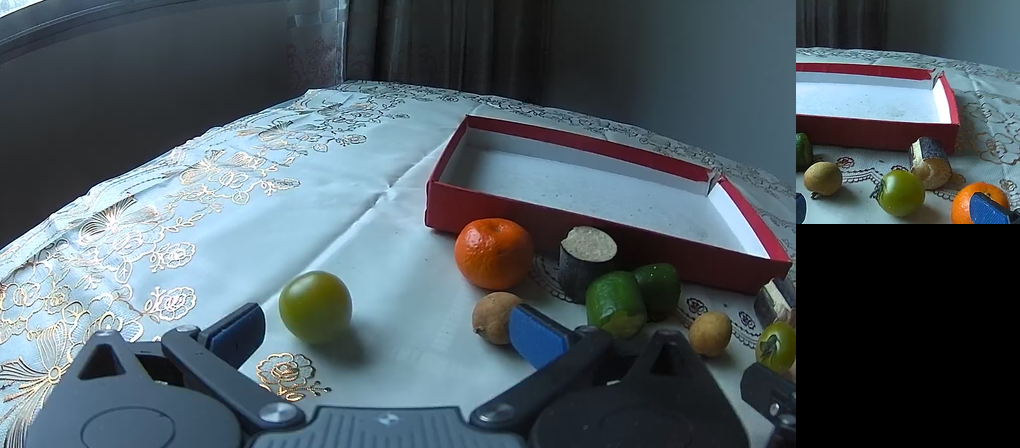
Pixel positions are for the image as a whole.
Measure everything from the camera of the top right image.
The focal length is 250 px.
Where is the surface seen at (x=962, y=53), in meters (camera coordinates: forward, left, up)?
(1.212, -0.271, 0.291)

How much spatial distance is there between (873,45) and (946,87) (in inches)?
42.45

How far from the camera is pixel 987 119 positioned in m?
0.350

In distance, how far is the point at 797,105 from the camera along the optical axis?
32.1cm

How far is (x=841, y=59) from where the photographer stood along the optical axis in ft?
1.837

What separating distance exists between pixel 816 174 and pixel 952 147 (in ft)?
0.455

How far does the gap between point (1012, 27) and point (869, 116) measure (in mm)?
1006

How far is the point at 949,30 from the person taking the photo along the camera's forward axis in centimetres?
120.3

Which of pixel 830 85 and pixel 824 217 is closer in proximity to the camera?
pixel 824 217

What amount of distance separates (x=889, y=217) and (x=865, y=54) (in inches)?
19.43

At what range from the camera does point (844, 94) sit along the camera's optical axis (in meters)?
0.369

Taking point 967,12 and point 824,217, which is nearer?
point 824,217

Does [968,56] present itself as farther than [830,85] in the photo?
Yes

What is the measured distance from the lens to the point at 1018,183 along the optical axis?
22.5 centimetres

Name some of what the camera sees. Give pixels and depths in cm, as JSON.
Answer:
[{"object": "shallow red cardboard box", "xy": [830, 128], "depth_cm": 23.5}, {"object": "stemmed green tomato", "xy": [901, 192], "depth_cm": 16.9}, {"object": "small orange tangerine", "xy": [961, 212], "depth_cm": 16.0}]

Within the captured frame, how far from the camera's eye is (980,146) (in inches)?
11.08

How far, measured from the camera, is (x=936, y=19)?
47.73 inches

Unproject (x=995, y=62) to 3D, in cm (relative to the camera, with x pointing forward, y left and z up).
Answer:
(115.5, -42.1, 24.2)
